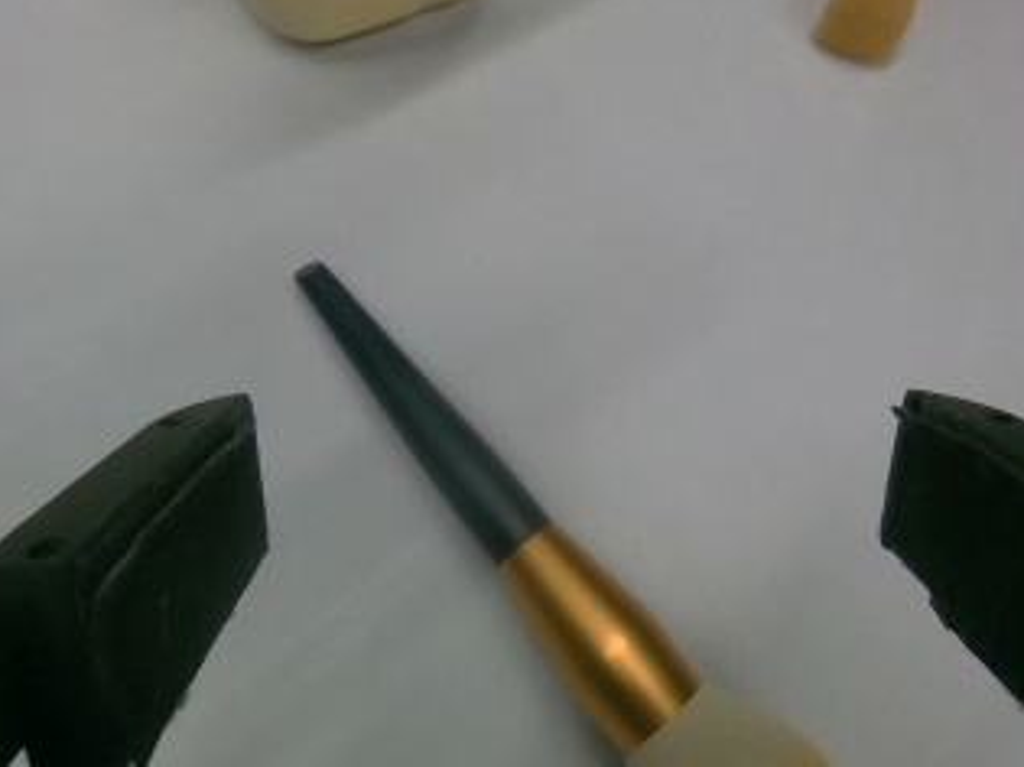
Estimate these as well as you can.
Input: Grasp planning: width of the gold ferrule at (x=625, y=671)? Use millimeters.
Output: 22
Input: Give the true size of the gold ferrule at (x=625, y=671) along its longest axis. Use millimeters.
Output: 46
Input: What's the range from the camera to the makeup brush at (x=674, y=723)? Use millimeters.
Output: 139
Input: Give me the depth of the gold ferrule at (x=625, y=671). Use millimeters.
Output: 144
